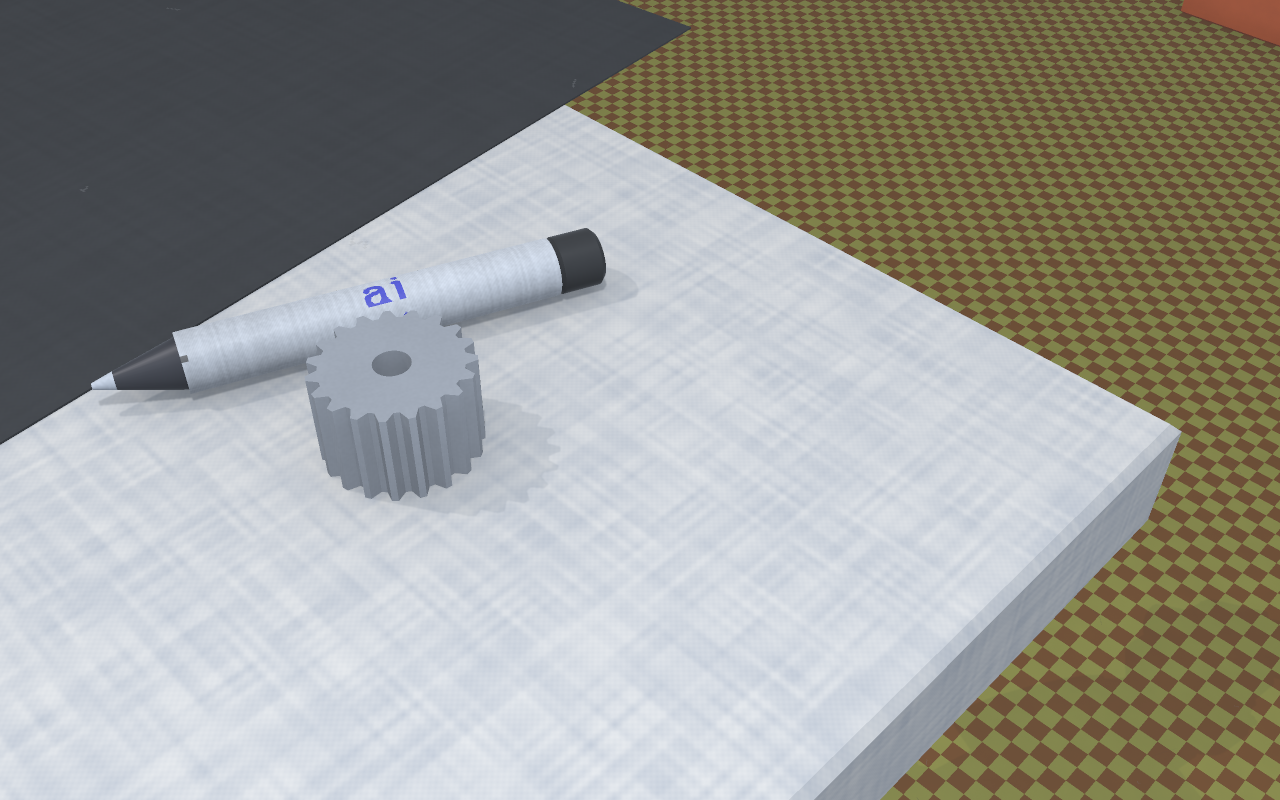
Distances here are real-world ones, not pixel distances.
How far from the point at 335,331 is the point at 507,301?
0.043 meters

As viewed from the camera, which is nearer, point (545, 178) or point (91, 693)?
point (91, 693)

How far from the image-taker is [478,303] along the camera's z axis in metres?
0.273

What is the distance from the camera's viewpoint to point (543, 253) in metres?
0.277

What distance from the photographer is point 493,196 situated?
0.314m

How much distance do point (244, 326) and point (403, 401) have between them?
4.7 centimetres

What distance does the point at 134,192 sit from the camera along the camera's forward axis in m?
0.314

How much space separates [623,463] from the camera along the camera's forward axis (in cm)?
24.8

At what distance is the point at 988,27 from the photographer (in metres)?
2.057

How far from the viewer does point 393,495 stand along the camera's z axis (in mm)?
240

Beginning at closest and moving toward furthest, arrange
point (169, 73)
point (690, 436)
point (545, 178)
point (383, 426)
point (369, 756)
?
point (369, 756)
point (383, 426)
point (690, 436)
point (545, 178)
point (169, 73)

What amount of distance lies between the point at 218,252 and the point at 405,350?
3.09 inches

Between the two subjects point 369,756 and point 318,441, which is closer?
point 369,756

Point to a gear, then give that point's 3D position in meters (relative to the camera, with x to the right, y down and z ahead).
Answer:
(397, 404), at (-0.042, 0.001, 0.231)

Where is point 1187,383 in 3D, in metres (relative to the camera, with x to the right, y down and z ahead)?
(0.593, -0.018, 1.440)

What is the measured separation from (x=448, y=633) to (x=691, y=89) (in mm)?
1760

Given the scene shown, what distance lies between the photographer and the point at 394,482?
238 mm

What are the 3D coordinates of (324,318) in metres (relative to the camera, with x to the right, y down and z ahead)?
(-0.062, -0.016, 0.262)
